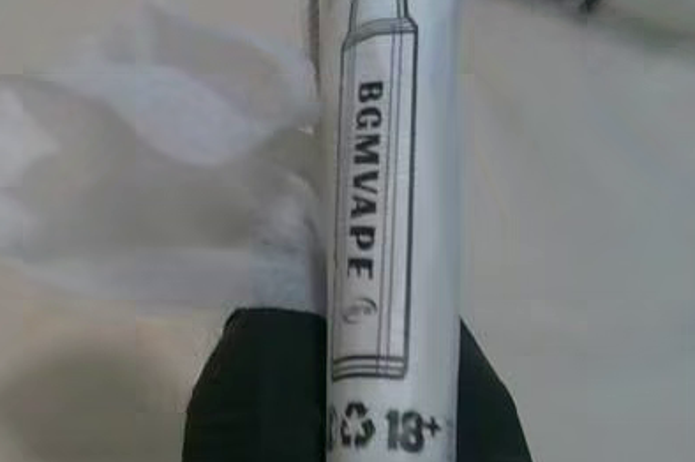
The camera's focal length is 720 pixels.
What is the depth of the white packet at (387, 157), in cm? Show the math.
True size ~ 1.3 cm
Endpoints: (329, 157), (456, 159)
Size in the image = sqrt((456 - 329)**2 + (159 - 157)**2) = 127 px
Depth = focal length * true size / size in the image = 720 * 1.3 / 127 = 7.4 cm
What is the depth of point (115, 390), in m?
0.208
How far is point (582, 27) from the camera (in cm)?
36.7
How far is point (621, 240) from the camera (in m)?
0.252
